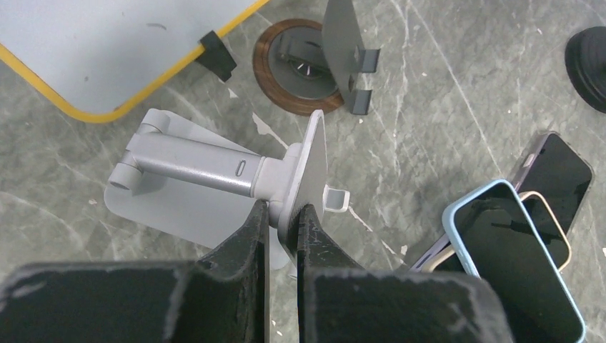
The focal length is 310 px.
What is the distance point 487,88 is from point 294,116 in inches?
8.71

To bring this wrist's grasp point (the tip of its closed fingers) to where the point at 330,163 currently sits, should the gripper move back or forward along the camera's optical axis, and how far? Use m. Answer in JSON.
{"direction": "forward", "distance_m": 0.120}

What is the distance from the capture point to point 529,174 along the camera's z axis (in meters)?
0.310

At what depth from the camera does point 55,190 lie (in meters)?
0.214

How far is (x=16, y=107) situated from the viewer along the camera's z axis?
21.8 cm

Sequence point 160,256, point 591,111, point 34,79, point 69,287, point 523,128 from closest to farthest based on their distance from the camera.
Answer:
1. point 69,287
2. point 34,79
3. point 160,256
4. point 523,128
5. point 591,111

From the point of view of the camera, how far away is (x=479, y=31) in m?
0.347

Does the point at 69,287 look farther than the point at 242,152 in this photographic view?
No

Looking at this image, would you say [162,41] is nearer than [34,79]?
No

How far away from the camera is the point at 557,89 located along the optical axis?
1.180ft

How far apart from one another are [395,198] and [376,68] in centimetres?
11.9

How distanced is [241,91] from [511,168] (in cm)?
28.3

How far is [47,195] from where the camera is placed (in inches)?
8.35

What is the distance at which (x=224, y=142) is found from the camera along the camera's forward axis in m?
0.183

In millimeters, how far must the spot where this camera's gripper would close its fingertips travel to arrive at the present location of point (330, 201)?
63

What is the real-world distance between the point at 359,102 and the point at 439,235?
14.2cm

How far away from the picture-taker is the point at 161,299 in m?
0.033

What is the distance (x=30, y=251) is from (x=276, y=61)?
8.89 inches

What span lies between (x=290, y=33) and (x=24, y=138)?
220 millimetres

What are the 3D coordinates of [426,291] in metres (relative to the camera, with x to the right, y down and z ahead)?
(0.013, 0.013, 0.033)

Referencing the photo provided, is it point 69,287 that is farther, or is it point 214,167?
point 214,167

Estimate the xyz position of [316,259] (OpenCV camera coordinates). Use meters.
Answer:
(0.004, 0.023, 0.082)

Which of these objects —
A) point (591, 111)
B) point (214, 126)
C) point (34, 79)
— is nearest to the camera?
point (34, 79)

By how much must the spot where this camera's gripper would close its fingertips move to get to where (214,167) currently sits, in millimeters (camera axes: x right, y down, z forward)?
(-34, -20, -7)

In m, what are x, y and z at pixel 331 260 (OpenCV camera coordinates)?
(0.008, 0.023, 0.081)

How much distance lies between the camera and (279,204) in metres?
0.128

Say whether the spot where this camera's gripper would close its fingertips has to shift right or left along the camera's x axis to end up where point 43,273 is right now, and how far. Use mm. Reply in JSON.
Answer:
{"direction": "left", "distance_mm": 23}
